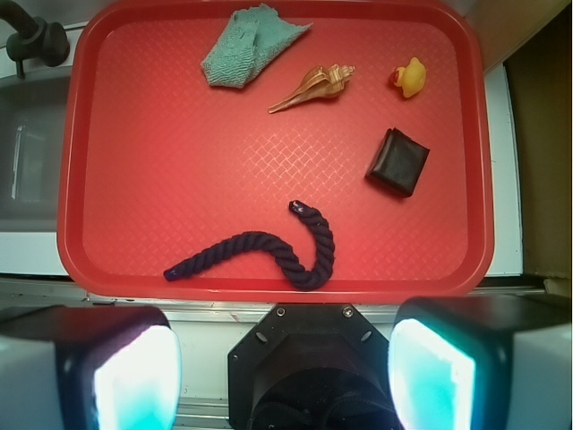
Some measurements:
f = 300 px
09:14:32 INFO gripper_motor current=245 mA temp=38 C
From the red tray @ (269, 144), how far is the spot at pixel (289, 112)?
3.6 centimeters

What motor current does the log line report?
245 mA

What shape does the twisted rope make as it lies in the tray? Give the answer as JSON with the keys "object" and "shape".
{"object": "rope", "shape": "wavy curve with a hooked end"}

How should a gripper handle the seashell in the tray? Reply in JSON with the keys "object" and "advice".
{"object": "seashell", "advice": "Grip it gently around the wider part and avoid pressing on the thin pointed end, as it could break."}

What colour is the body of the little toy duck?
The toy duck's body is yellow.

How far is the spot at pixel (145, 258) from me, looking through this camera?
26.4 centimeters

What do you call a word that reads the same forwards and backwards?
A palindrome

